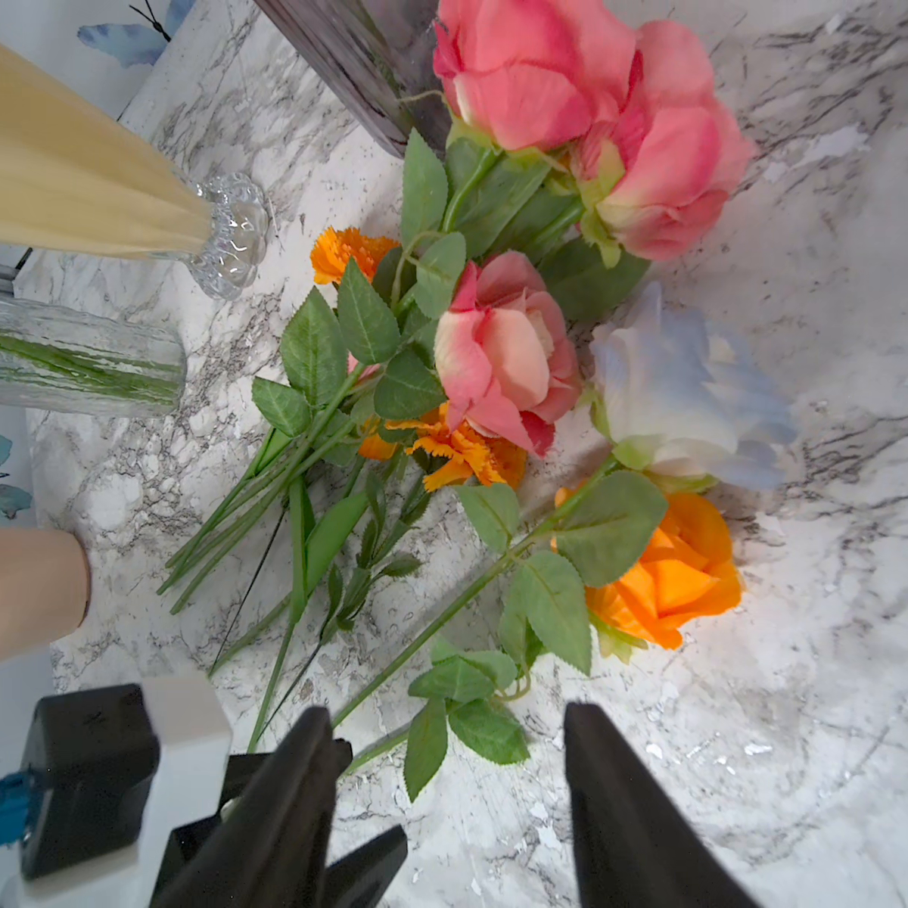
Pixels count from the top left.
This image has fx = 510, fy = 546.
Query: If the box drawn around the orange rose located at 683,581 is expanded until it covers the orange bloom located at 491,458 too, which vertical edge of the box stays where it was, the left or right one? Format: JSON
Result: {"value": "right"}
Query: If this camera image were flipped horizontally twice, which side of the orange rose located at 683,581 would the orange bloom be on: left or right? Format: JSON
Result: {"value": "left"}
